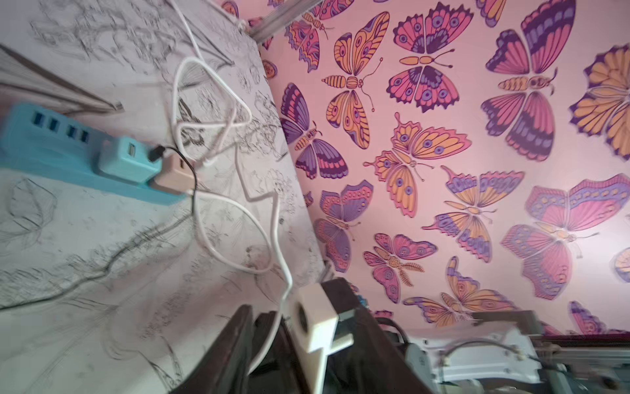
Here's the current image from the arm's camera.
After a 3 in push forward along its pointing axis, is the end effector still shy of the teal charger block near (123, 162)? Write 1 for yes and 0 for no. 1
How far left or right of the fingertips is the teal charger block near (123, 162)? left: 0.168 m
